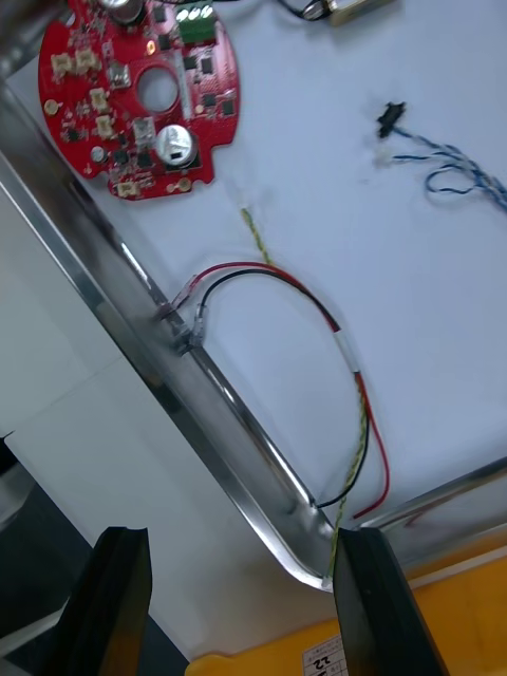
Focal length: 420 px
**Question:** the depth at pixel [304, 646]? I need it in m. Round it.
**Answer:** 0.27 metres.

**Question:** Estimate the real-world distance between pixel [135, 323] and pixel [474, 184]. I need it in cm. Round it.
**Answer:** 16 centimetres.

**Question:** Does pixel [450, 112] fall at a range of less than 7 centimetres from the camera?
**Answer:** No.

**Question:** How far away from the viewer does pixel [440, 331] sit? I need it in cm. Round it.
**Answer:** 20 centimetres.

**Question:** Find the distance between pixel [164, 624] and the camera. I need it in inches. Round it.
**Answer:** 12 inches.

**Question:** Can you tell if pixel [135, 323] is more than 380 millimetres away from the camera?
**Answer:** No.

